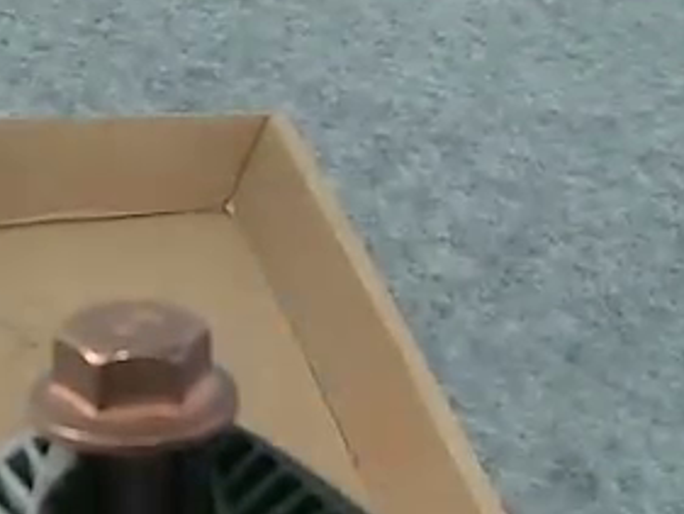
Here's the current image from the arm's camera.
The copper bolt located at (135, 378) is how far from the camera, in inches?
4.3 in
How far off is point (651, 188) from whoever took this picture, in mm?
476 mm
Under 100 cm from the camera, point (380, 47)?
yes
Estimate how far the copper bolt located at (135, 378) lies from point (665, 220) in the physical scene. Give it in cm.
38.7 cm
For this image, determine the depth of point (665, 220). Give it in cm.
46.4 cm
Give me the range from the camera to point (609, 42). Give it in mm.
542 mm
